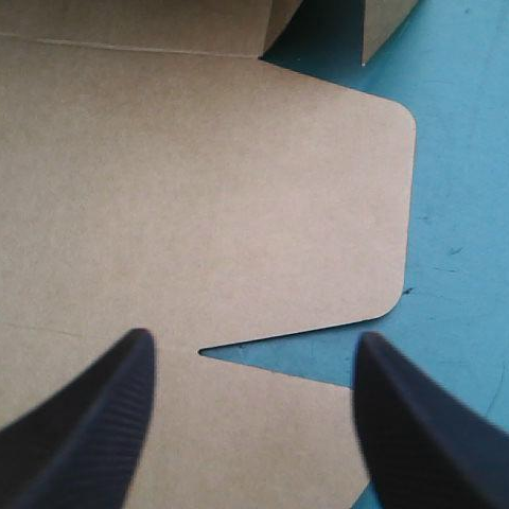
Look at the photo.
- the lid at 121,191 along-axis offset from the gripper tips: 0.183 metres.
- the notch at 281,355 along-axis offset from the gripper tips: 0.118 metres.
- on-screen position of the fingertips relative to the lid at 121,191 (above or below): Below.
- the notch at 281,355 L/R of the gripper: Right.
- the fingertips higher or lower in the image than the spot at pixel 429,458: Higher.
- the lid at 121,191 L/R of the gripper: Left.
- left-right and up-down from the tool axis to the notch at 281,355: Right 0.015 metres / down 0.077 metres.
